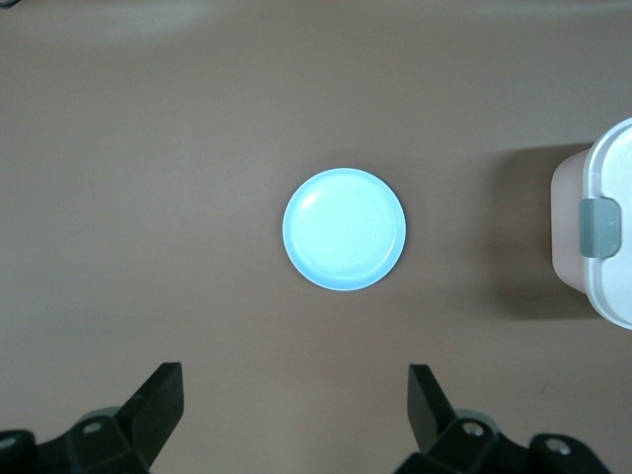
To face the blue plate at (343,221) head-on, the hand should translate 0.046 m to the right and 0.055 m up.
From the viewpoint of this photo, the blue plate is 0.590 m away.
